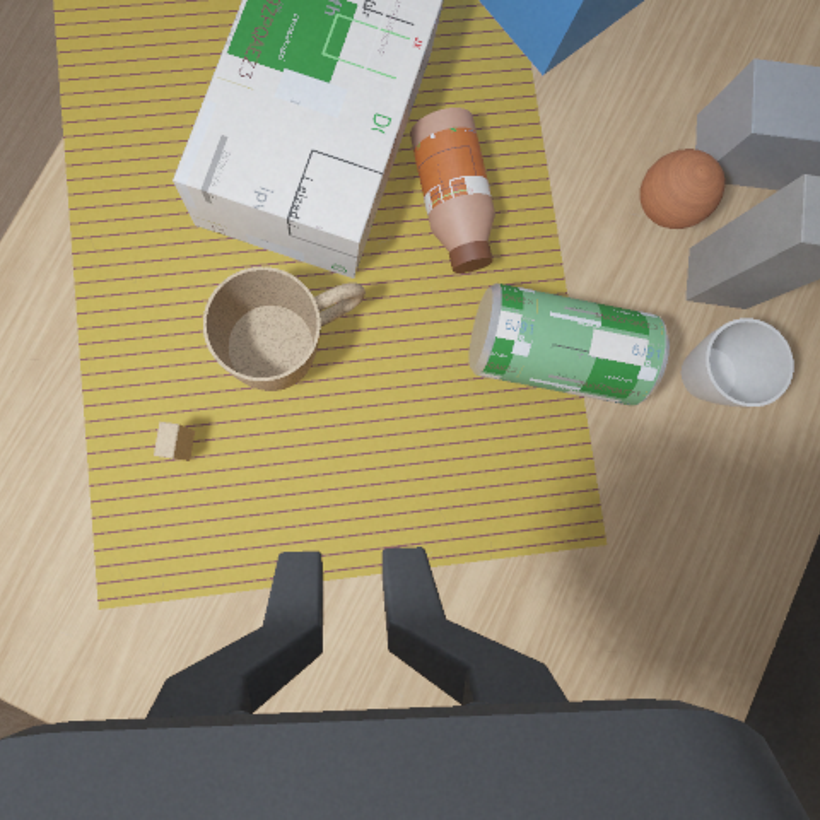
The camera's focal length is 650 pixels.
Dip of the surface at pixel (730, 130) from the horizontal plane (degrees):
90
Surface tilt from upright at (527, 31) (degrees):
0
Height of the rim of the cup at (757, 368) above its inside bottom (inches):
1.8
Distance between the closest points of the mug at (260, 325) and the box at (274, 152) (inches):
0.7
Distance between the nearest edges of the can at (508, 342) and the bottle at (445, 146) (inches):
0.8
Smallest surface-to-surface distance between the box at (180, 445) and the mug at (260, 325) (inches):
1.8
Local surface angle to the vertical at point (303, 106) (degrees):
90
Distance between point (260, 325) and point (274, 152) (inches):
4.8
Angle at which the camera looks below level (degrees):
80
